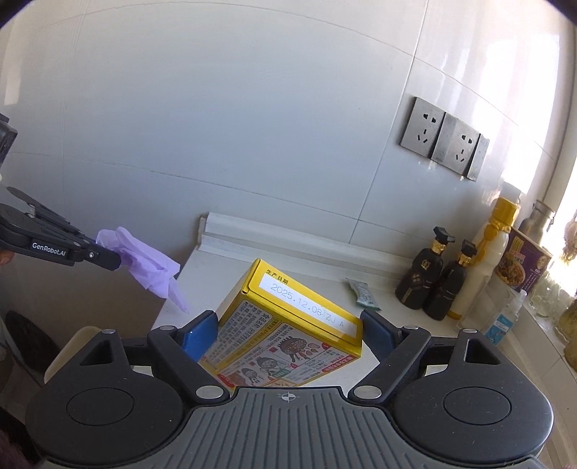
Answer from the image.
Find the depth of the spot at pixel column 219, row 139. I need it in mm.
~378 mm

Distance of the spot at pixel column 228, row 230 from the lens? I need it in mm.
~437 mm

does the spot at pixel column 126, row 172 sit closer to the lens than the spot at pixel column 407, row 304 does
True or false?
true

